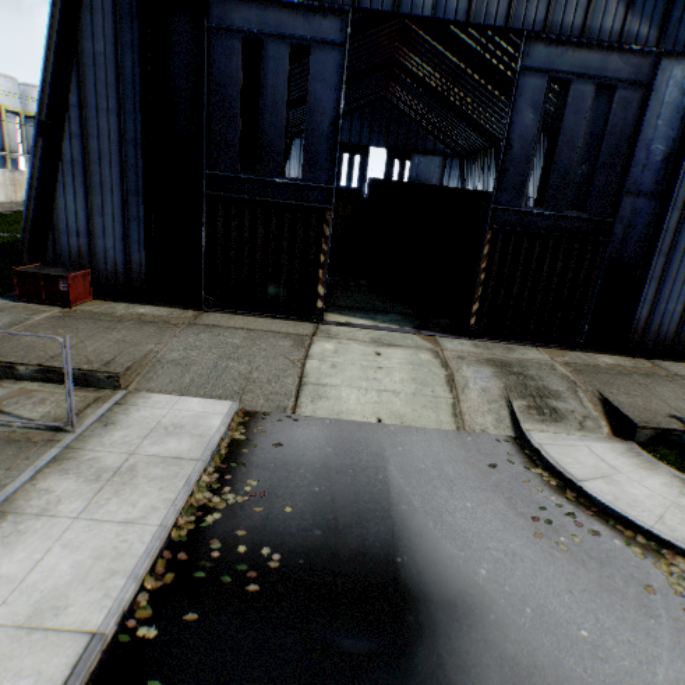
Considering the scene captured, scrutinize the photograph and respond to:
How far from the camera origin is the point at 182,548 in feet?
24.4

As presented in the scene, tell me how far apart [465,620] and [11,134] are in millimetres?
62664

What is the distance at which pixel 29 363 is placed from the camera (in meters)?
11.7

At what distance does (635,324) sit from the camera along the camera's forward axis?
17.1 meters

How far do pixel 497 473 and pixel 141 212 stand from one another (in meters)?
14.7

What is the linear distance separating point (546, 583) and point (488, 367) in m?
8.02

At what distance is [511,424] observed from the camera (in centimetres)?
1219

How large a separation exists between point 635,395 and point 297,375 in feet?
34.2

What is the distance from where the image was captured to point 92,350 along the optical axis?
41.9ft

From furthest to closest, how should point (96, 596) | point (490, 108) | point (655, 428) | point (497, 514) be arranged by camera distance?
point (490, 108) > point (655, 428) > point (497, 514) > point (96, 596)

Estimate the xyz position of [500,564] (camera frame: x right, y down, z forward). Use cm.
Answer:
(271, 380, 766)

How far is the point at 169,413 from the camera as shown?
431 inches

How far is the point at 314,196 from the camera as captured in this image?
15.9 meters

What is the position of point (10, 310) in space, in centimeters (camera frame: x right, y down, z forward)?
(-1092, -107, 1524)

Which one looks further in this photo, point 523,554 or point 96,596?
point 523,554

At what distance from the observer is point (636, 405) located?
42.1 feet

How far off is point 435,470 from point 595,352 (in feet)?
35.8

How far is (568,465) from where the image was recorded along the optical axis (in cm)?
1039

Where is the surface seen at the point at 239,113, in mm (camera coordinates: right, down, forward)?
(-3479, -7762, 15082)

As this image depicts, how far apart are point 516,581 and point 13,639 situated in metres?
7.04

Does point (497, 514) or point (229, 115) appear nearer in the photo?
point (497, 514)

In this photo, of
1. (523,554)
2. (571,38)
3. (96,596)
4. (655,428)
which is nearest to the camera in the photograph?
(96,596)

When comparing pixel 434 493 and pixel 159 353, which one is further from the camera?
pixel 159 353
